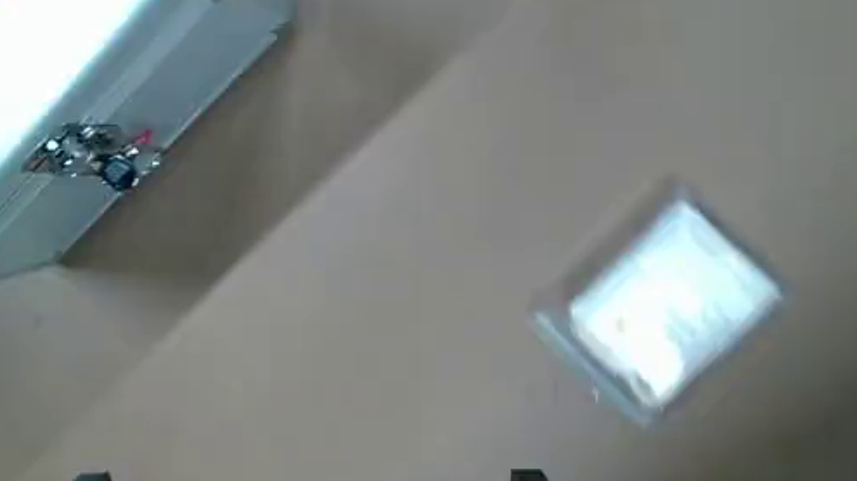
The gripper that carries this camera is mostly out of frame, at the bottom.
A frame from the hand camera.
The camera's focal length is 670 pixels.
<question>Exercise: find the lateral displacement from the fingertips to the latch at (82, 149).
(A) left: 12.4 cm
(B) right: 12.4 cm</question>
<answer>A</answer>
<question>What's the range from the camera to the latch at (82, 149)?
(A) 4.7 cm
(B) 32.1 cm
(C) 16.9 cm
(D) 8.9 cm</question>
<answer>B</answer>
